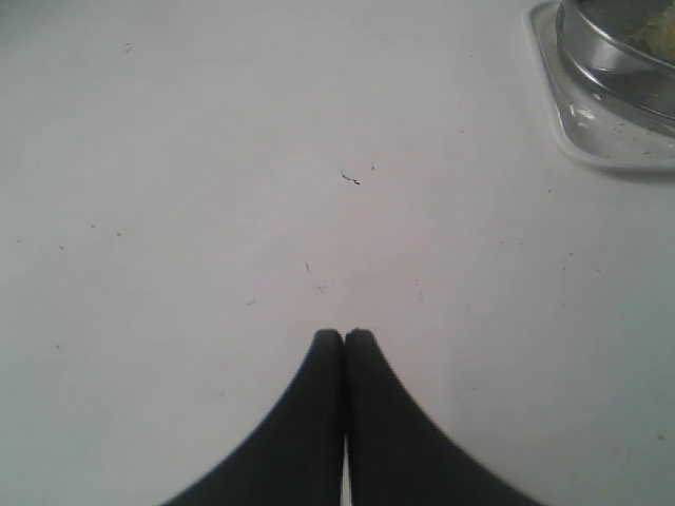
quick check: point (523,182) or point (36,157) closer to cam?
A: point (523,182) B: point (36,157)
A

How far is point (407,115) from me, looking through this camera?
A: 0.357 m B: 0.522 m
A

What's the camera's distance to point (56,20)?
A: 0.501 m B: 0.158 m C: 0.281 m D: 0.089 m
A

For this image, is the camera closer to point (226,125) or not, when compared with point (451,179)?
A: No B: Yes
A

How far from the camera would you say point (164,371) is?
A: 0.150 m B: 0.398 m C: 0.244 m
C

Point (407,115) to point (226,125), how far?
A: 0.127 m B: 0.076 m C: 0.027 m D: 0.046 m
A

